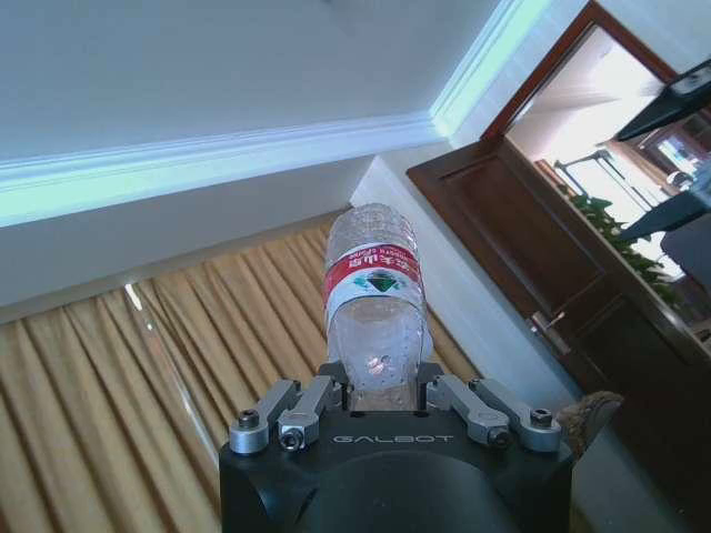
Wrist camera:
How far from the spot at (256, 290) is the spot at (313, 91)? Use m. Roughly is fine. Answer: I get 1.2 meters.
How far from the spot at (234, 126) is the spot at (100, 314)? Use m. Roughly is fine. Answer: I get 1.2 meters.
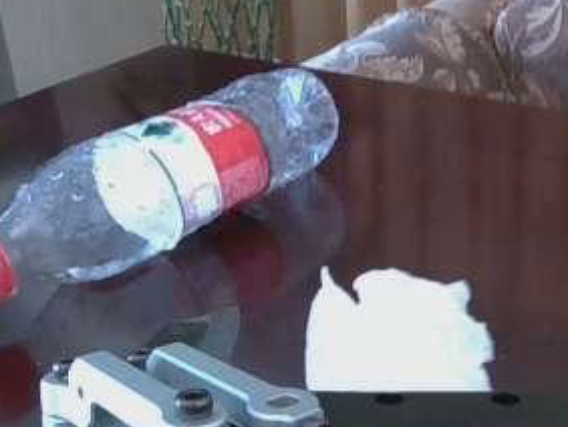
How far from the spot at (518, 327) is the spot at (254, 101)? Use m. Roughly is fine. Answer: I get 0.2 meters.
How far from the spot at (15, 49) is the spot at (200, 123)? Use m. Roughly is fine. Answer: I get 2.4 meters.
